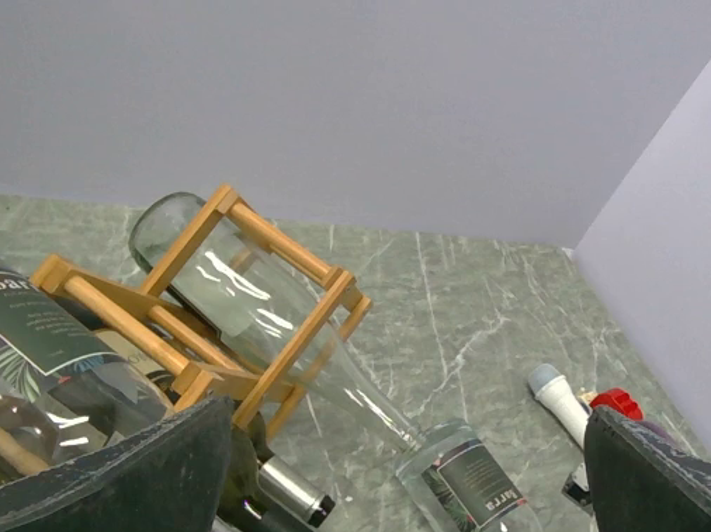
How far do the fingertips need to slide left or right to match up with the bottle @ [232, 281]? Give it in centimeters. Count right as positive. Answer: -16.2
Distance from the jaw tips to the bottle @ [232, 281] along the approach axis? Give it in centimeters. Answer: 27.5
